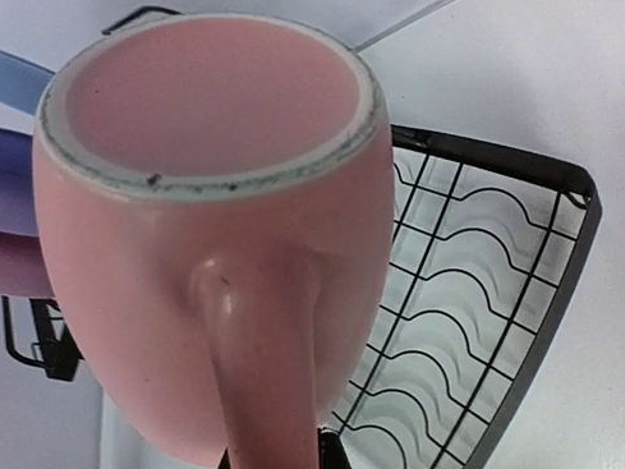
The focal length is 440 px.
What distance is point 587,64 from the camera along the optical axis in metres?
0.308

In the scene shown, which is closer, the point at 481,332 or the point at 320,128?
the point at 320,128

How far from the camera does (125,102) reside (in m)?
0.063

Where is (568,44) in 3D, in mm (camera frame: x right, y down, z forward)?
(231, -168, 324)

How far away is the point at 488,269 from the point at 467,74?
0.646ft

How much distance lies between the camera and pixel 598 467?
228mm

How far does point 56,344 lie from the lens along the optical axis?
277 millimetres

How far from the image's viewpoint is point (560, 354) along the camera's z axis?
27.4cm

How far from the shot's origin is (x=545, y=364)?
0.917 ft

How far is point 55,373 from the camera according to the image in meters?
0.262

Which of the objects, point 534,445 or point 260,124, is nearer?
point 260,124

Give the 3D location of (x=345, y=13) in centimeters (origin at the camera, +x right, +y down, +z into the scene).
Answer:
(4.4, -26.9, 49.0)

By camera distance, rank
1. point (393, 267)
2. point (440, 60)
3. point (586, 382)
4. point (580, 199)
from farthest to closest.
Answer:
point (440, 60), point (393, 267), point (580, 199), point (586, 382)

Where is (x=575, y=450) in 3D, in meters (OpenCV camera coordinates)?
(0.185, 0.148, 0.243)

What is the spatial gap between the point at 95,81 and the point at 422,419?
1.084 ft

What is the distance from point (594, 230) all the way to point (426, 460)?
21.1 centimetres

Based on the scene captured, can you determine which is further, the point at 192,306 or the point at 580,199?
the point at 580,199

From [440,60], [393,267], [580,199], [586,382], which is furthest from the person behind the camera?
[440,60]

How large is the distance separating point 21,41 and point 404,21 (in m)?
0.512

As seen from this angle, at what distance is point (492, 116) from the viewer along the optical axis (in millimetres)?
365

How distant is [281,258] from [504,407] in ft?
0.813

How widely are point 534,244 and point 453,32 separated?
9.91 inches

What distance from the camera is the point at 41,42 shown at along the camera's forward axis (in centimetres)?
48.2
